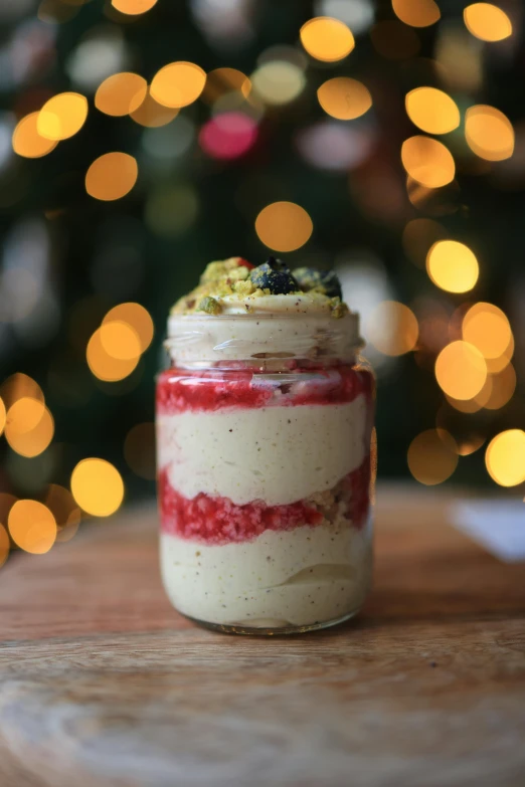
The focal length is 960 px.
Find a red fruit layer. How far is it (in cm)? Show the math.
Pixel: (257, 388)
Edge pixels: (157, 392), (372, 384)
Size in pixels = √((372 - 157)² + (392 - 384)²) = 215 px
Physical size ≈ 6.7 cm
Depth = focal length · physical size / size in pixels = 960 · 6.7 / 215 = 29.9 cm
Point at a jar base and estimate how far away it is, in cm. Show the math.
Pixel: (275, 630)
Edge pixels: (184, 616), (359, 610)
Size in pixels = √((359 - 184)² + (616 - 610)²) = 175 px
Physical size ≈ 5.6 cm
Depth = focal length · physical size / size in pixels = 960 · 5.6 / 175 = 30.7 cm
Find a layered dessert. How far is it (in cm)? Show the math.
Pixel: (266, 450)
Edge pixels: (263, 266), (269, 631)
Size in pixels = √((269 - 263)² + (631 - 266)²) = 365 px
Physical size ≈ 11.5 cm
Depth = focal length · physical size / size in pixels = 960 · 11.5 / 365 = 30.2 cm
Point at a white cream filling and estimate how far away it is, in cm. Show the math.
Pixel: (270, 577)
Edge pixels: (165, 583), (370, 569)
Size in pixels = √((370 - 165)² + (583 - 569)²) = 205 px
Physical size ≈ 6.5 cm
Depth = focal length · physical size / size in pixels = 960 · 6.5 / 205 = 30.4 cm
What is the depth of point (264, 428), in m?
0.296
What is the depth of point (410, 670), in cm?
28.0
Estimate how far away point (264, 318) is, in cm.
29.4
